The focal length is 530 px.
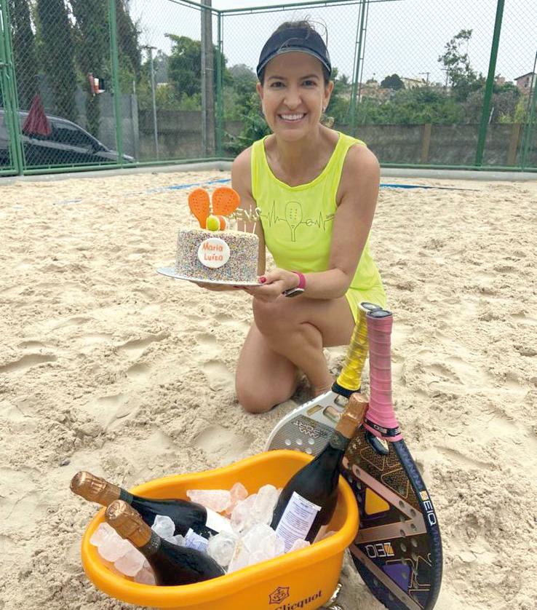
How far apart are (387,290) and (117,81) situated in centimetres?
635

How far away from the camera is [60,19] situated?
7613 mm

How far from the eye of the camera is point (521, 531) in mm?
1427

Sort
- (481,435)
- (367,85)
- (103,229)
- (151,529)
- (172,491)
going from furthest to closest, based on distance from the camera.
(367,85), (103,229), (481,435), (172,491), (151,529)

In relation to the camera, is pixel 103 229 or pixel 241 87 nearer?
pixel 103 229

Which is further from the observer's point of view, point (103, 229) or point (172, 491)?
point (103, 229)

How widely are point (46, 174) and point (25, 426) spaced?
6.27 meters

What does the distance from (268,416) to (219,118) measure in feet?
29.7

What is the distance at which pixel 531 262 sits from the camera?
3.67m

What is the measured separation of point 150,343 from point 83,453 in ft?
2.71

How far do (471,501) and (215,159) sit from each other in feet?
30.5

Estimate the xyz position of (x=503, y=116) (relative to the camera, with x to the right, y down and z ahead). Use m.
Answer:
(3.73, -2.99, 8.38)

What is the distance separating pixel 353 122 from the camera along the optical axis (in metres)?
8.76

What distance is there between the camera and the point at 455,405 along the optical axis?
6.62 ft

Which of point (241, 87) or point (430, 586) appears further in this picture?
point (241, 87)

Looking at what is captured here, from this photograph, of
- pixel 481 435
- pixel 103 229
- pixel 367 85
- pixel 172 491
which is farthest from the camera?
pixel 367 85

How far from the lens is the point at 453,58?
8250mm

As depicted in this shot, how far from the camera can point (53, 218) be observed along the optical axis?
4.67 m

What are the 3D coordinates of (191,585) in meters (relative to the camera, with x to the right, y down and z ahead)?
(-0.14, 0.51, 0.96)

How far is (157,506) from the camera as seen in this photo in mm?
1235

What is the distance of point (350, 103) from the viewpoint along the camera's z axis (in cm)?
863

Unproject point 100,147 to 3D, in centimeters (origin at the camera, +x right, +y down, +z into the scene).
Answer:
(-260, -244, 820)

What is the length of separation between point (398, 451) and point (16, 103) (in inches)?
281
